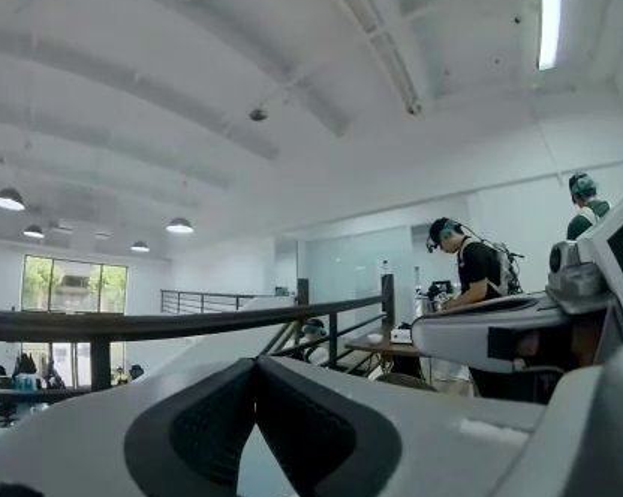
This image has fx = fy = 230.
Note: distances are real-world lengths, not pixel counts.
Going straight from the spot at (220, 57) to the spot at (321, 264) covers 15.1 ft.
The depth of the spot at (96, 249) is 14.4 ft.
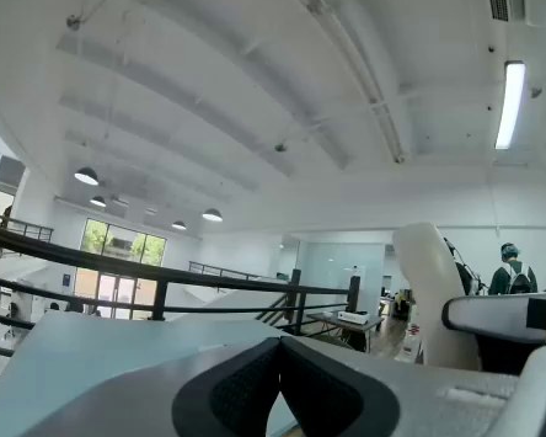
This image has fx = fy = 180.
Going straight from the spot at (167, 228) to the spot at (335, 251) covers 19.4 ft.
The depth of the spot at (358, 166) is 12.6 ft.
